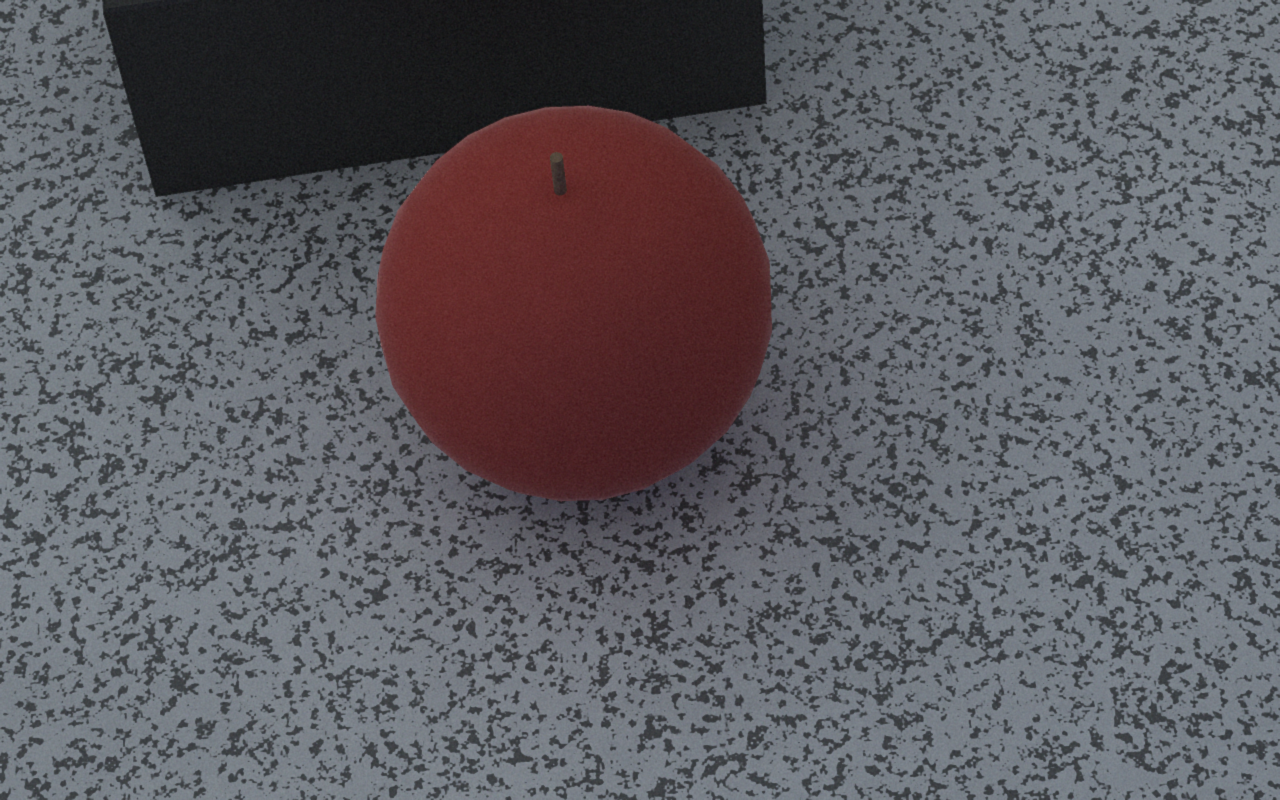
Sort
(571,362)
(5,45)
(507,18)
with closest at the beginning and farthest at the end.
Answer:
1. (571,362)
2. (507,18)
3. (5,45)

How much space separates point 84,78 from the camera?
75.9cm

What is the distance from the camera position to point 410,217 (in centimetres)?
65.2

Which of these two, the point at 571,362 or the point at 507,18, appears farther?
the point at 507,18

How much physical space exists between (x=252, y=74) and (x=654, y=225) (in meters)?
0.118

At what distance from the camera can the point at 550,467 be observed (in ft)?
2.120

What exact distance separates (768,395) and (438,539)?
77mm

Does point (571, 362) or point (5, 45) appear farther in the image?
point (5, 45)

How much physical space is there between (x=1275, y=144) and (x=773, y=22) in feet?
0.384

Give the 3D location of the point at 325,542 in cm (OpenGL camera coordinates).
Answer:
(-6.5, -2.9, -68.4)

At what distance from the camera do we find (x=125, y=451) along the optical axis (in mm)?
699

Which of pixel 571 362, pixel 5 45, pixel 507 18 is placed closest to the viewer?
pixel 571 362

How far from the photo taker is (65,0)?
0.773 m

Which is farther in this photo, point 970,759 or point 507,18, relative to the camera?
point 507,18

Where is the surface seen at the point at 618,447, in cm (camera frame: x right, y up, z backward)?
(-0.4, -0.9, -64.2)

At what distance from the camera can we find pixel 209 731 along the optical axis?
0.660m

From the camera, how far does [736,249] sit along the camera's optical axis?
64.7 cm

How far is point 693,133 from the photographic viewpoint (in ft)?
2.427

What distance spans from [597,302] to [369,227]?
11.4 cm

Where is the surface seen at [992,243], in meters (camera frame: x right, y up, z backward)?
(0.077, 0.034, -0.717)

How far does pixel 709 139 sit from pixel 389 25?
8.0 centimetres

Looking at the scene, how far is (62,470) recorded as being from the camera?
0.698m

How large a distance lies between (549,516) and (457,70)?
103mm
